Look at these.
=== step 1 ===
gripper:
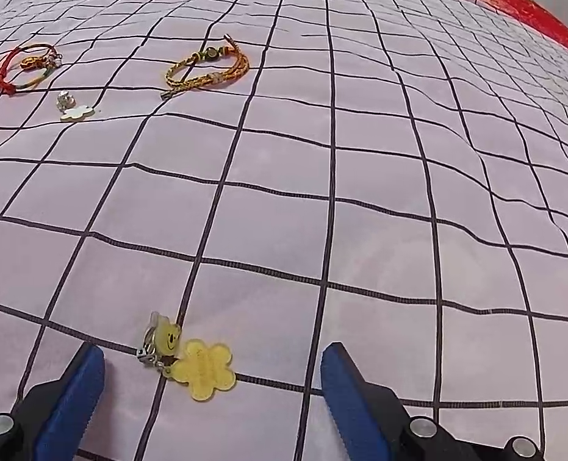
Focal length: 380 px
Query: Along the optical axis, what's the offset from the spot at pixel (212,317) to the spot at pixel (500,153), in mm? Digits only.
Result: 87
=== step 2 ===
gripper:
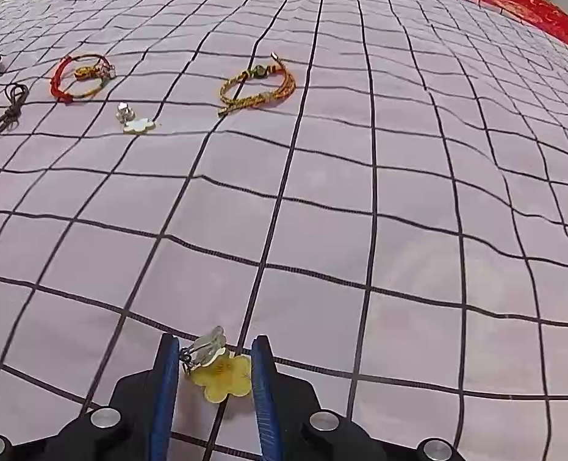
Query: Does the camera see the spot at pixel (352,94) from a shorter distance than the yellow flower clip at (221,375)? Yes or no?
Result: no
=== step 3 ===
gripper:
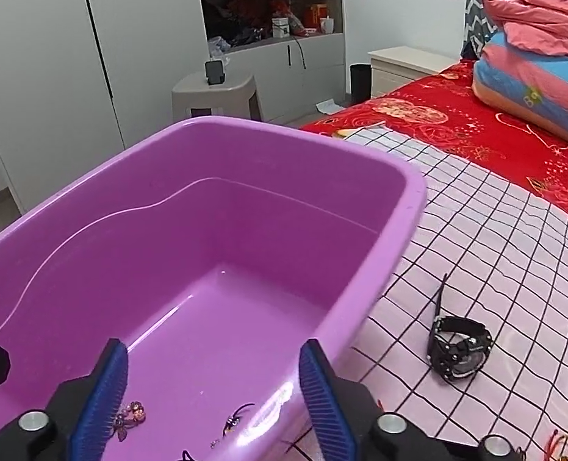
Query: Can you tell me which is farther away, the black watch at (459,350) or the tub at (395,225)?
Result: black watch
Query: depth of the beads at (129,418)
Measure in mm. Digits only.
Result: 293
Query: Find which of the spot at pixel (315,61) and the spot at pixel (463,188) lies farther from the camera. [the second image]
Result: spot at pixel (315,61)
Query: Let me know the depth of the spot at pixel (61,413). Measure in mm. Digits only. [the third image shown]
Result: 72
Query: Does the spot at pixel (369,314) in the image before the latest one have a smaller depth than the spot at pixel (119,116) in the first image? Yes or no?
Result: yes
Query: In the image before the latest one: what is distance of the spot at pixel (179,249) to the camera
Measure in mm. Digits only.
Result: 158
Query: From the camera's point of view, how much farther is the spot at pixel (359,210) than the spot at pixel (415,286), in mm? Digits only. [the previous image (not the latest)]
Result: 24
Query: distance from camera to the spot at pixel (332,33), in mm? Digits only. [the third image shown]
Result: 2075
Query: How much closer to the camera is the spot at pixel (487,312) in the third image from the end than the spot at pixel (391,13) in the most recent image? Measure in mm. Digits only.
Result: 1709
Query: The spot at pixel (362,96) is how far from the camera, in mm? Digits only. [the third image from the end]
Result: 215
